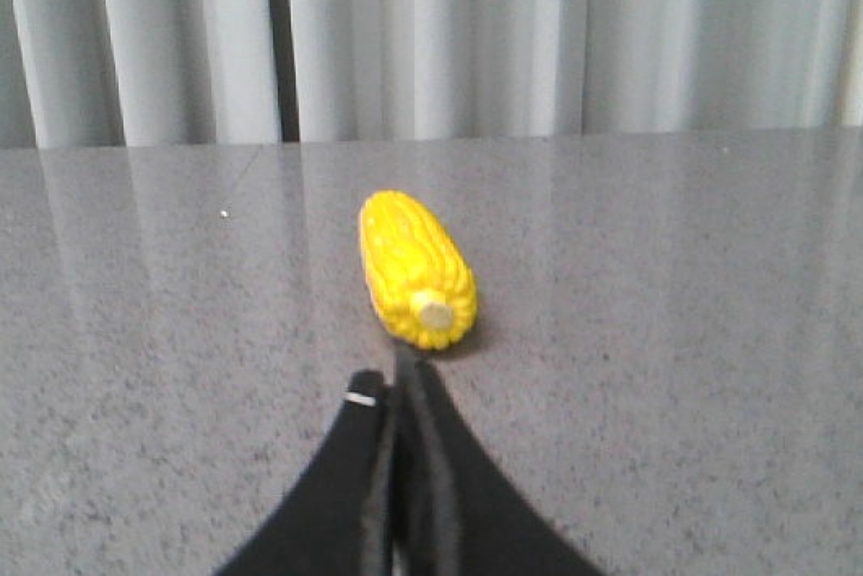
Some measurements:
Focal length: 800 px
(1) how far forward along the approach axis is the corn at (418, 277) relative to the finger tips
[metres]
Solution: 0.238 metres
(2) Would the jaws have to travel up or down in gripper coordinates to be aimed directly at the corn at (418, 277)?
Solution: down
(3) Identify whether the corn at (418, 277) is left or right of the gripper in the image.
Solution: right
